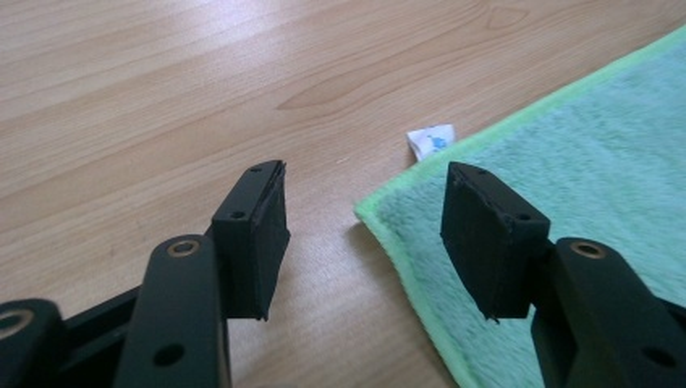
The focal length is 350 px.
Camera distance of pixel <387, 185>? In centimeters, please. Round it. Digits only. 13
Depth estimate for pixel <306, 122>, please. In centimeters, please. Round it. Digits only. 15
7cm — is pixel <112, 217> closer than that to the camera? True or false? False.
